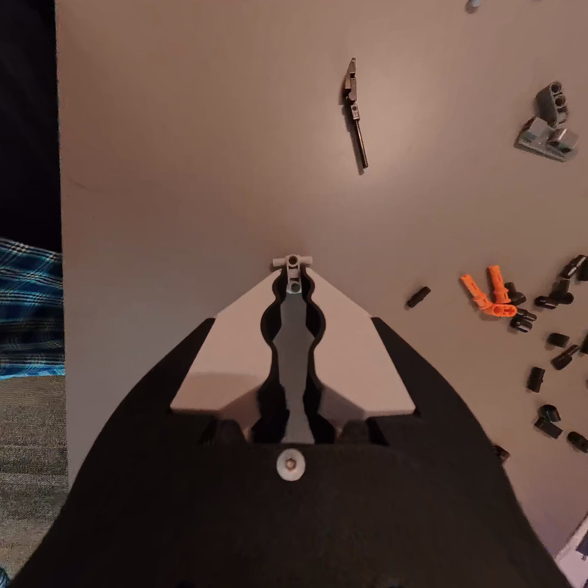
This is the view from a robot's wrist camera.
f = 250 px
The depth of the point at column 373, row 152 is 6.0 inches.
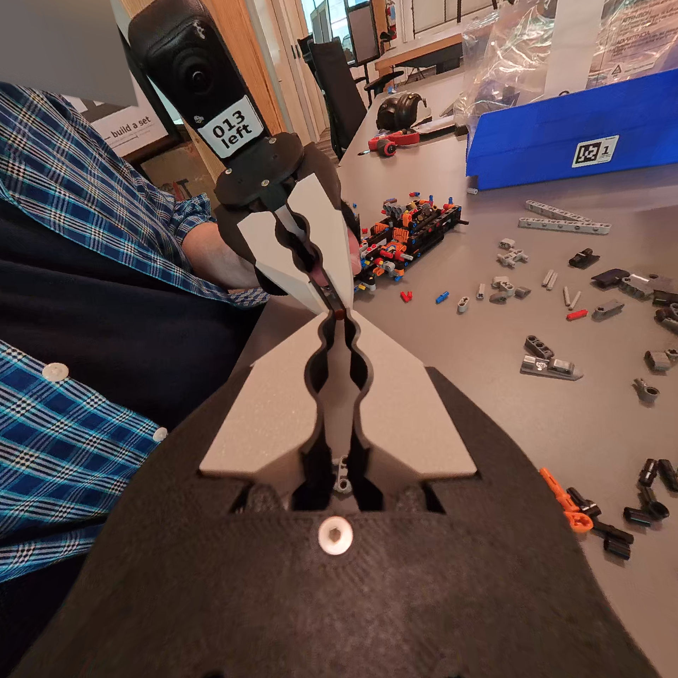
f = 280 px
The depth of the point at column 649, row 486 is 6.1 inches.
